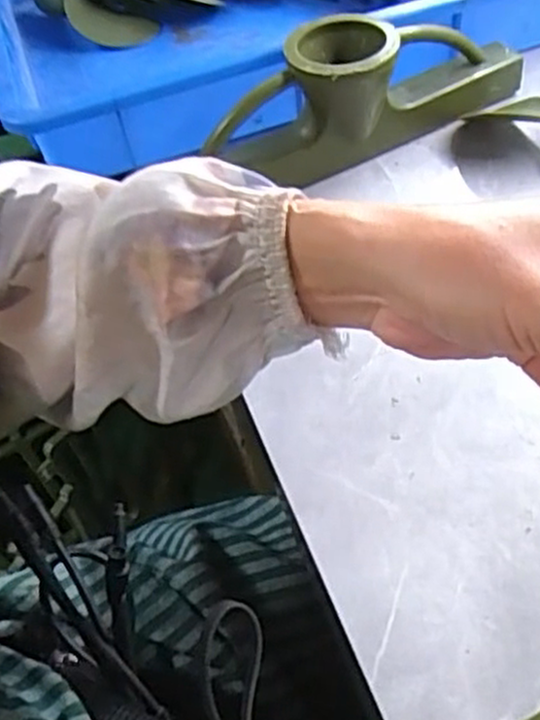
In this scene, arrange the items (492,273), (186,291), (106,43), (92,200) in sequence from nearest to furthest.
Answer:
1. (492,273)
2. (186,291)
3. (92,200)
4. (106,43)

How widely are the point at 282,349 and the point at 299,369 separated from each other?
139 millimetres

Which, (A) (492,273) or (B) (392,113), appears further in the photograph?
(B) (392,113)

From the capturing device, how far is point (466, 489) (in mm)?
378

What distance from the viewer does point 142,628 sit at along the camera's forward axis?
0.471 metres

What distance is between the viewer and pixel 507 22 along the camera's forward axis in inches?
22.35

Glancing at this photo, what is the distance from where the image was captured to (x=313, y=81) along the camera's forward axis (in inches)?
18.58

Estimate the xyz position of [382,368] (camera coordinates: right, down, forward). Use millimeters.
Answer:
(66, 5, 431)

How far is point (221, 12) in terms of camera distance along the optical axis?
2.275 feet

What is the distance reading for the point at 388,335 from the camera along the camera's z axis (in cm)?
27.4

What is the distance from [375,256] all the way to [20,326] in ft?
0.499

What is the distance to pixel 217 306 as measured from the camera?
0.905ft

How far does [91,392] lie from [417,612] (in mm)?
176

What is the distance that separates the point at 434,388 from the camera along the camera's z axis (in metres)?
0.418

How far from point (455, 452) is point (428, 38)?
12.11 inches

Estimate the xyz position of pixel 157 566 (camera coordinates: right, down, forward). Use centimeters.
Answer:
(-7.2, 13.3, 49.7)

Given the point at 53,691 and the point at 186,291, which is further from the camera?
the point at 53,691

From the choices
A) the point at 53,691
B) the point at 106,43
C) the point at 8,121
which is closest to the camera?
the point at 53,691

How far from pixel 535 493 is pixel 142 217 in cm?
23.7

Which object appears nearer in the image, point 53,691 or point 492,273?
point 492,273

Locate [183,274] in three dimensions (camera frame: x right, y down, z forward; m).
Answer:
(-0.031, -0.031, 0.268)

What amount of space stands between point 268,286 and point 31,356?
0.363 feet

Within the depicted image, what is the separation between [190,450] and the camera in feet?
3.902
